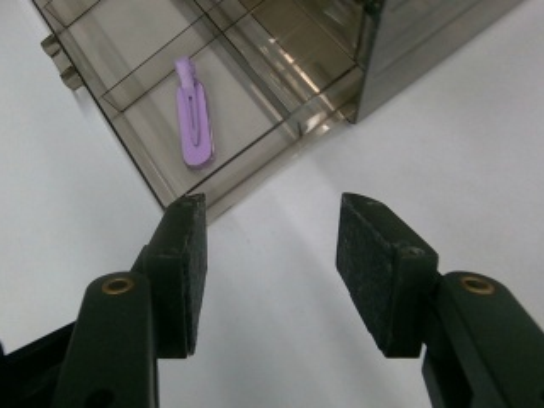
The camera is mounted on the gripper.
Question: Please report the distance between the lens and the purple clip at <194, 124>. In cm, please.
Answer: 17.5 centimeters

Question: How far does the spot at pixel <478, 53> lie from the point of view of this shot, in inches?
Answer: 6.8 inches

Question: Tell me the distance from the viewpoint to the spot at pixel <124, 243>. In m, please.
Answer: 0.172 meters

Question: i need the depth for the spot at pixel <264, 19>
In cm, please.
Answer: 18.9 centimeters

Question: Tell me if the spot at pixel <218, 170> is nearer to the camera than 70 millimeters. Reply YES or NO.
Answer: NO

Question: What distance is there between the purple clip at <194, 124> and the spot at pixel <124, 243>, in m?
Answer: 0.066 meters

